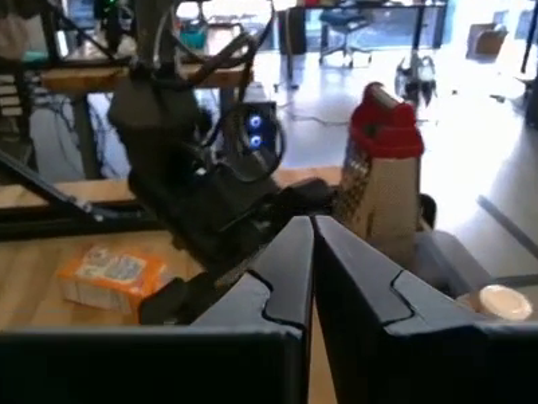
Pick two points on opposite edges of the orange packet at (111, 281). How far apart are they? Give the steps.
Physical span ≈ 7.6 cm
Opposite edges: (105, 309), (120, 250)
Span in the image = √((120 − 105)² + (309 − 250)²) = 61 px
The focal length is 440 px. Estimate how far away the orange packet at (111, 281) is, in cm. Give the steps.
Depth = focal length × physical span ÷ span in the image = 440 × 7.6 ÷ 61 = 54.8 cm
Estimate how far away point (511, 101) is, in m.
3.842
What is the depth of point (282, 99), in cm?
387.9
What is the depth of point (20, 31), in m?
1.624
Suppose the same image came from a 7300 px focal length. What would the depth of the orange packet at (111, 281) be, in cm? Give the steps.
Depth = focal length × physical span ÷ span in the image = 7300 × 7.6 ÷ 61 = 909.5 cm
